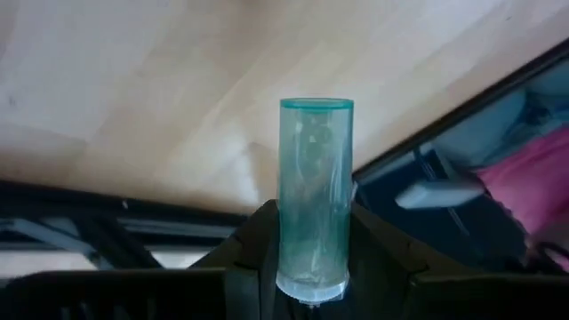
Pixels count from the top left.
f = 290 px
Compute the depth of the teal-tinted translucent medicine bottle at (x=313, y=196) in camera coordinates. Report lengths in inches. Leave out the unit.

3.3

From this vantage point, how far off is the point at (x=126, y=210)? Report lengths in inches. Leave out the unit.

9.0

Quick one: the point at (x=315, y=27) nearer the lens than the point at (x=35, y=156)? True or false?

True.

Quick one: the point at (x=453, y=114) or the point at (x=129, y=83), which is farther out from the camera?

point at (x=453, y=114)

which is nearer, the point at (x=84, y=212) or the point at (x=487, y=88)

point at (x=84, y=212)

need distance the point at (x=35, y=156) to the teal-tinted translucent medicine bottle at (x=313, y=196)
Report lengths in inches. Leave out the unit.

7.4

